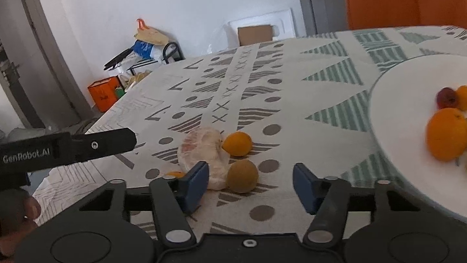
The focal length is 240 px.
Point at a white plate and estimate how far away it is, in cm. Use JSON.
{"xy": [402, 98], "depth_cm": 19.0}
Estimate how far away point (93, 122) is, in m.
2.226
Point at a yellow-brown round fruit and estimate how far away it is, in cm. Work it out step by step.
Pixel: (242, 176)
Edge pixels: (242, 159), (242, 193)
Size in pixels = 193 - 159 = 34 px
Real size ≈ 2.7 cm
Depth = focal length · real size / size in pixels = 240 · 2.7 / 34 = 19.1 cm
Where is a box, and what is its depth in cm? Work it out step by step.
Pixel: (249, 35)
Edge pixels: (238, 36), (273, 33)
Size in pixels = √((273 - 238)² + (36 - 33)²) = 35 px
Real size ≈ 24.8 cm
Depth = focal length · real size / size in pixels = 240 · 24.8 / 35 = 170.1 cm
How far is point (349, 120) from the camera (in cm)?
22.0
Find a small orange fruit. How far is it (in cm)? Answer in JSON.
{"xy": [449, 130], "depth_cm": 13.1}
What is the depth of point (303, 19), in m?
1.529
